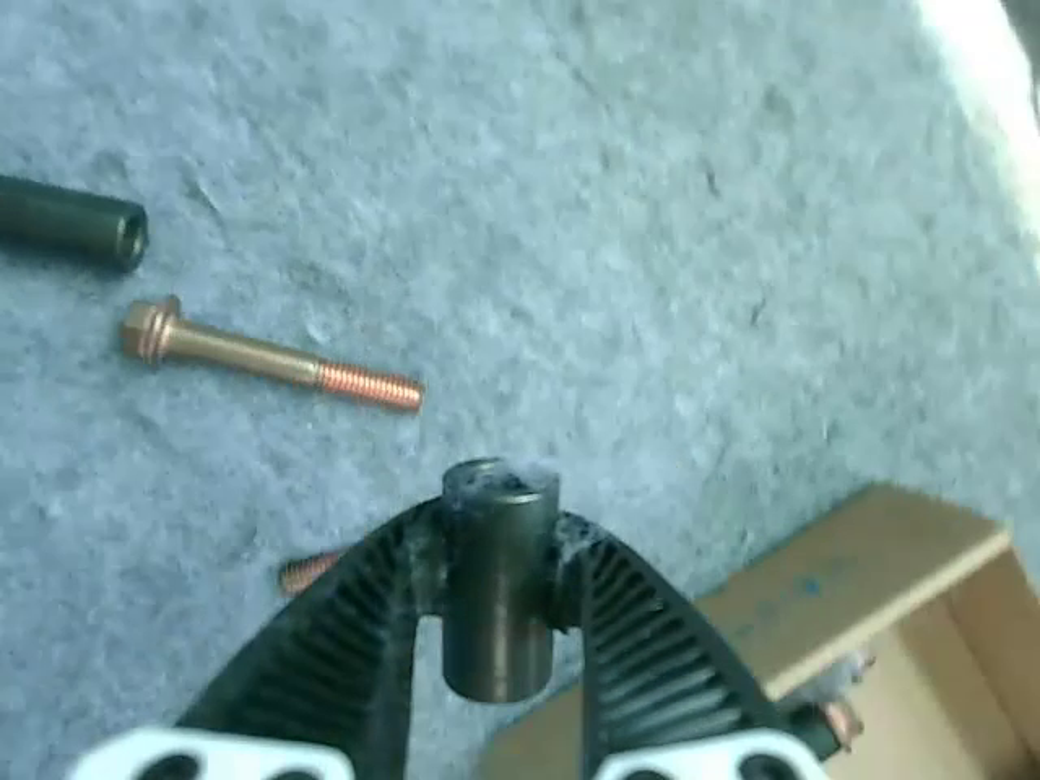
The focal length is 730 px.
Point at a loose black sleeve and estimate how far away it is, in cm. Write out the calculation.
Position in the image: (72, 220)
Edge pixels: (64, 257), (78, 190)
Size in the image = √((78 − 64)² + (257 − 190)²) = 68 px
True size ≈ 1.6 cm
Depth = focal length × true size / size in the image = 730 × 1.6 / 68 = 17.2 cm
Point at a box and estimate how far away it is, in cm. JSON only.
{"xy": [845, 602], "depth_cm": 19.0}
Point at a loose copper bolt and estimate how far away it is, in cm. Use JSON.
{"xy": [267, 356], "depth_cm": 18.8}
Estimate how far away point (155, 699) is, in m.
0.20
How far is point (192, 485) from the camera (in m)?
0.20
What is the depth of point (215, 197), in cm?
18.8
